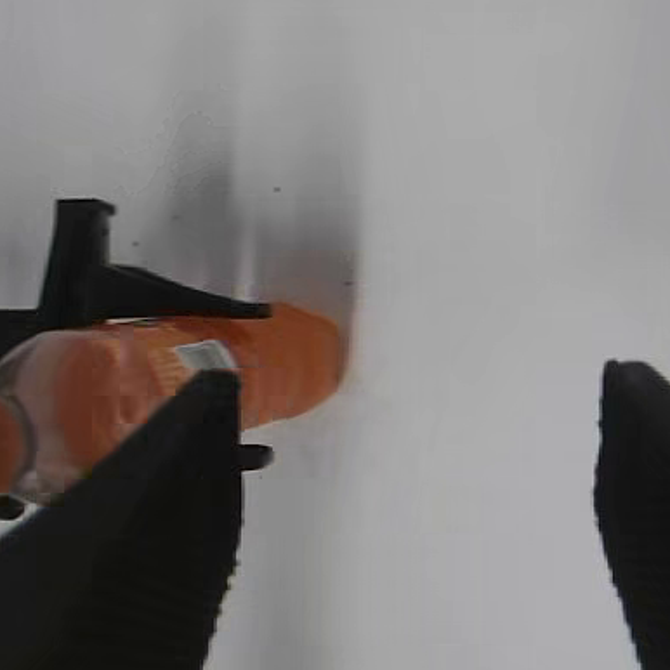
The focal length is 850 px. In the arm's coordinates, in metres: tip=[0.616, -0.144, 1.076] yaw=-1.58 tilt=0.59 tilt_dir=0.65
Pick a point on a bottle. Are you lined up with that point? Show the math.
Bottle: pixel (164, 374)
Where the gripper would land: (647, 322)
Error right in the picture ≈ -0.144 m
Error up in the picture ≈ -0.011 m
Picture right, in the arm's axes = (cos(yaw), sin(yaw)) = (cos(-1.58), sin(-1.58)) = (-0.009, -1.000)
Picture up, in the arm's axes = (-sin(yaw), cos(yaw)) = (1.000, -0.009)
Move = error right × picture right + error up × picture up = -0.144 × (-0.009, -1.000) + (-0.011) × (1.000, -0.009) = (-0.010, 0.144) m
Target = tip + move = (0.616, -0.144) + (-0.010, 0.144) = (0.606, 0.000) m
Distance to move = √((-0.010)² + 0.144²) = 0.144 m
Lined up (within 0.02 m)? 0.144 ≥ 0.02, so no
